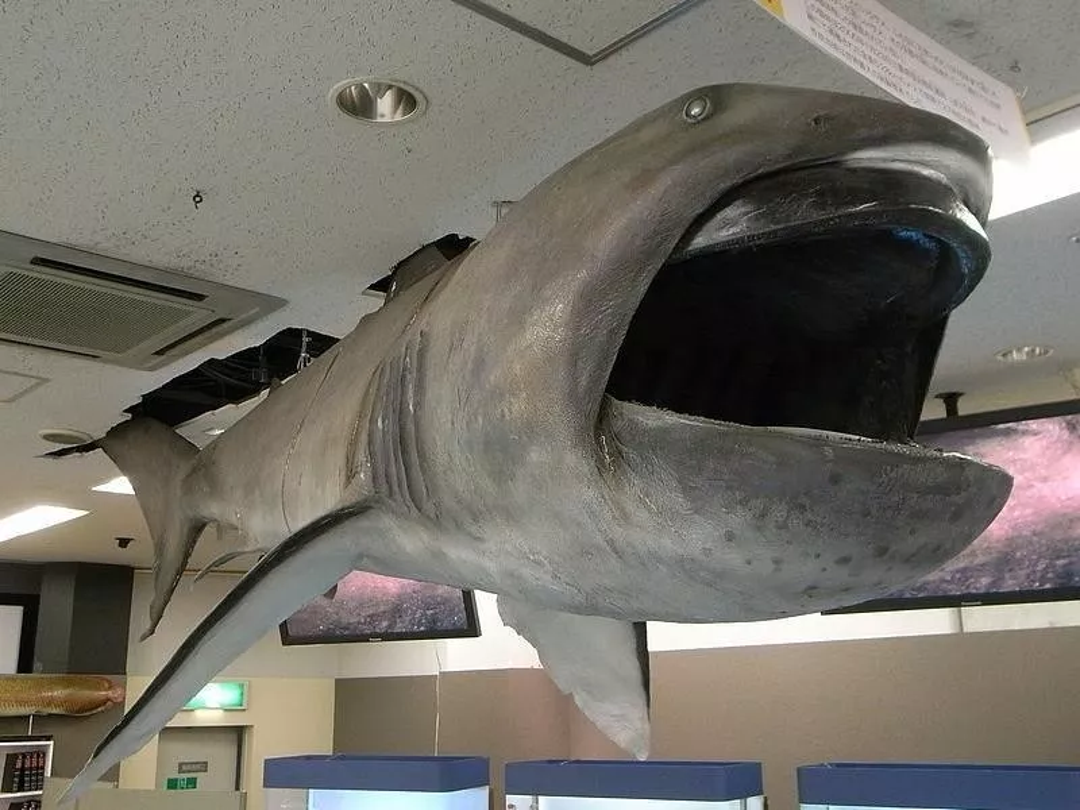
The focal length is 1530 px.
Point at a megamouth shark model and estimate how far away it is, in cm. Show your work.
Pixel: (621, 402)
Endpoints: (68, 794), (986, 247)
Size in pixels = √((986 − 68)² + (794 − 247)²) = 1069 px
True size ≈ 187.2 cm
Distance = focal length × true size / size in pixels = 1530 × 187.2 / 1069 = 267.9 cm
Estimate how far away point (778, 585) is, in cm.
249.3
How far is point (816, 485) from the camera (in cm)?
238.3
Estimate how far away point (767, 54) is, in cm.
349.9
